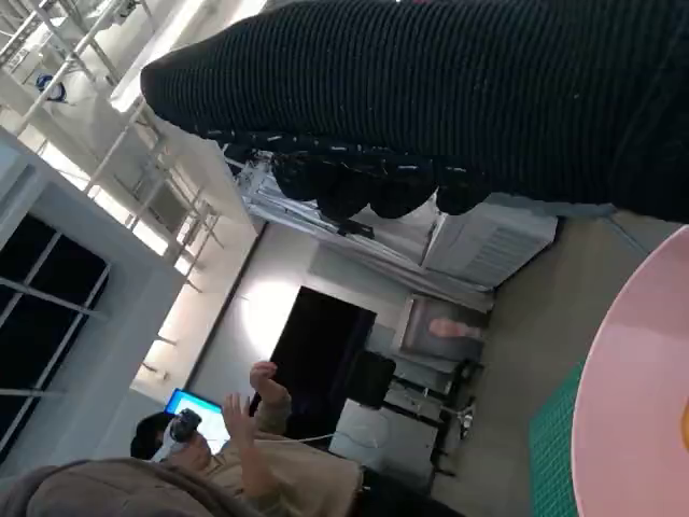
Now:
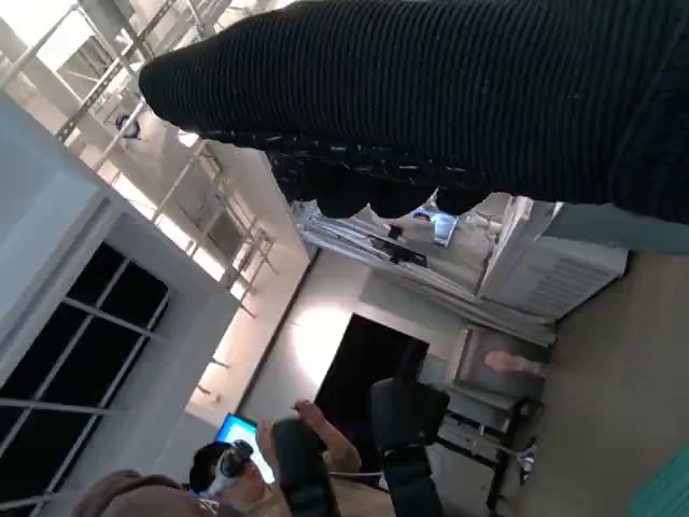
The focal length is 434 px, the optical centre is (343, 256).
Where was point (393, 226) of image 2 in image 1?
hidden
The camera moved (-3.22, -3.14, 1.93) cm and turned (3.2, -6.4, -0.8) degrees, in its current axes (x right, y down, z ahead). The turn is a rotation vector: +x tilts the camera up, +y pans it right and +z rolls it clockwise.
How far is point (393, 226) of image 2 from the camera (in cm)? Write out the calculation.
Same point in image 1: hidden, so can't triangulate
Depth by eye ≈ 366.6 cm
